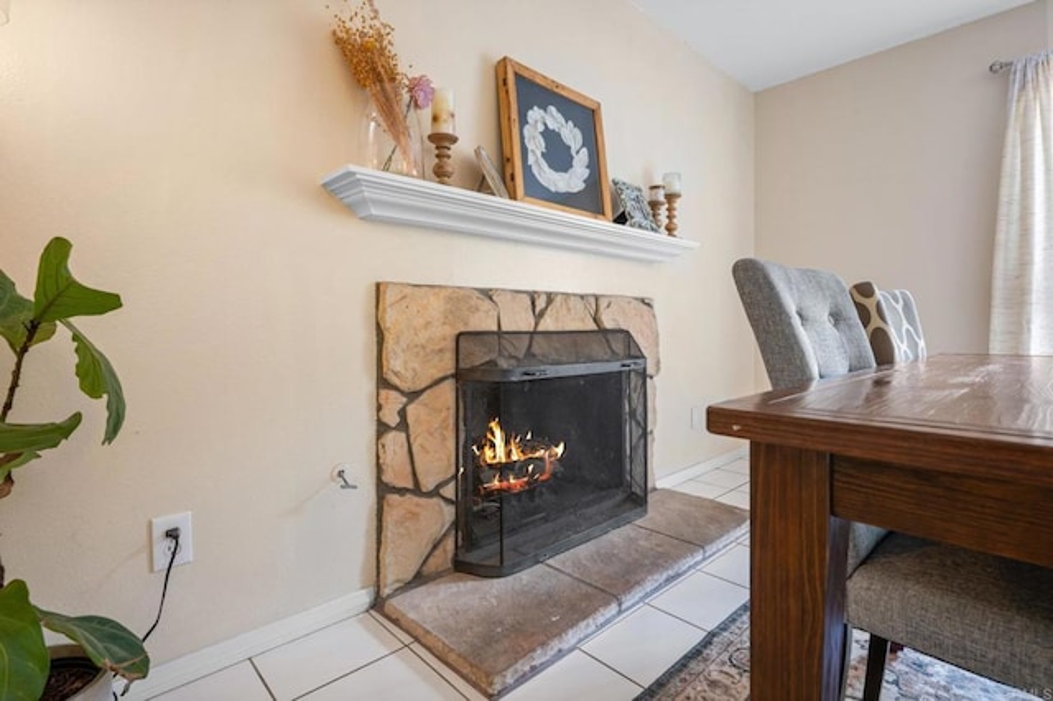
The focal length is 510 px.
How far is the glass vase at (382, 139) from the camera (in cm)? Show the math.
Edge pixels: (405, 93), (405, 175)
Physical span ≈ 25.0 cm
Span in the image = 175 - 93 = 82 px
Distance from the camera = focal length × physical span / span in the image = 510 × 25.0 / 82 = 155.5 cm
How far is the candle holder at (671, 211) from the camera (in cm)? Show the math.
Edge pixels: (672, 192), (673, 236)
Physical span ≈ 22.8 cm
Span in the image = √((673 - 672)² + (236 - 192)²) = 44 px
Distance from the camera = focal length × physical span / span in the image = 510 × 22.8 / 44 = 264.3 cm
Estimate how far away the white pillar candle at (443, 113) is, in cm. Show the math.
Edge pixels: (442, 88), (442, 133)
Physical span ≈ 14.3 cm
Span in the image = 133 - 88 = 45 px
Distance from the camera = focal length × physical span / span in the image = 510 × 14.3 / 45 = 162.1 cm
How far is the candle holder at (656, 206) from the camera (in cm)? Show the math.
Edge pixels: (657, 184), (660, 229)
Physical span ≈ 22.6 cm
Span in the image = √((660 - 657)² + (229 - 184)²) = 45 px
Distance from the camera = focal length × physical span / span in the image = 510 × 22.6 / 45 = 256.1 cm
